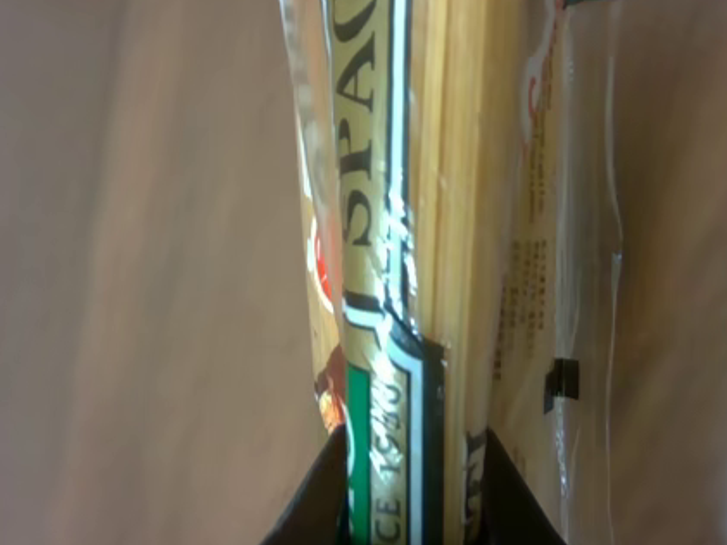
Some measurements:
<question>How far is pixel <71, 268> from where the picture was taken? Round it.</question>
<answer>17 in</answer>
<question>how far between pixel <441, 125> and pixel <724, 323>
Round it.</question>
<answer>5 in</answer>
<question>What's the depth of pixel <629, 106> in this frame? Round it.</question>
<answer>6 in</answer>
